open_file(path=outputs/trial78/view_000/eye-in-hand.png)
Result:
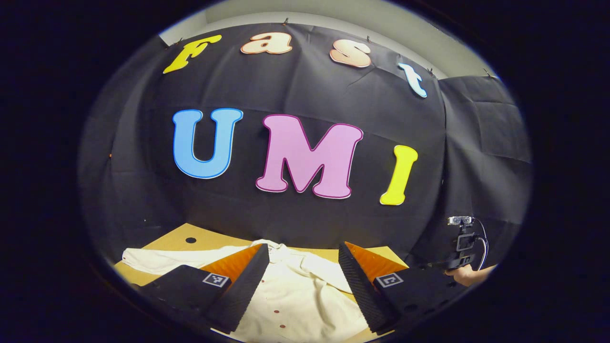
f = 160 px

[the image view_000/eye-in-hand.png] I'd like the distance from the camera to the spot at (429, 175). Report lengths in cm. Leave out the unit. 59.3
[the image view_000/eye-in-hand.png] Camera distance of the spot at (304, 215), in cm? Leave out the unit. 60.3
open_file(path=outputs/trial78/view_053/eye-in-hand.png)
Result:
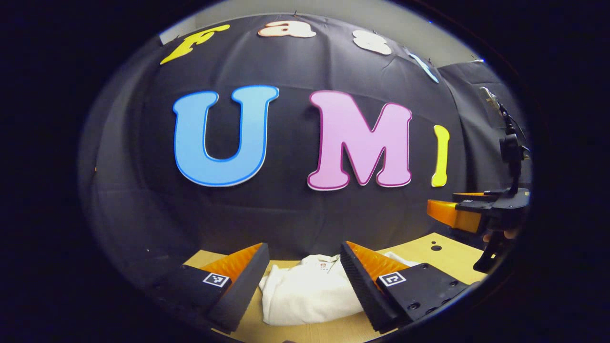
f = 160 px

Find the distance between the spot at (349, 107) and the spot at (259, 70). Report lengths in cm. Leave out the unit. 29.9
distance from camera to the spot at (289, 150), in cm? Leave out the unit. 38.7
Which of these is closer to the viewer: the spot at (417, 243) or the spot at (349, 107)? spot at (349, 107)
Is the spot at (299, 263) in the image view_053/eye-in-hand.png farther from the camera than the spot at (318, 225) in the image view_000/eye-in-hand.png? No
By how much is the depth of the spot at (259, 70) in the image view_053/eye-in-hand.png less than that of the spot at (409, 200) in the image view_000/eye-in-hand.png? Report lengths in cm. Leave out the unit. 27.7
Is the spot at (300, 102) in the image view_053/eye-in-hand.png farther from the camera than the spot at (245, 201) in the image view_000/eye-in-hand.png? No
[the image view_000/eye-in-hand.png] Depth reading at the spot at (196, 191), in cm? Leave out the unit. 56.1
